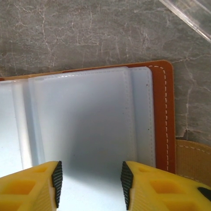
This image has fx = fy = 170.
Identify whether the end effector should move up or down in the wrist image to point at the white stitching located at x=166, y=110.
up

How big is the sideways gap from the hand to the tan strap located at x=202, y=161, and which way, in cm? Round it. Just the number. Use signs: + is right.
5

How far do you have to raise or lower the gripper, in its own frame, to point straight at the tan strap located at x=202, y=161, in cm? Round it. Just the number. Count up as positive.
1

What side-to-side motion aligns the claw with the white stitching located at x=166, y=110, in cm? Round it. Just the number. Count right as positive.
4

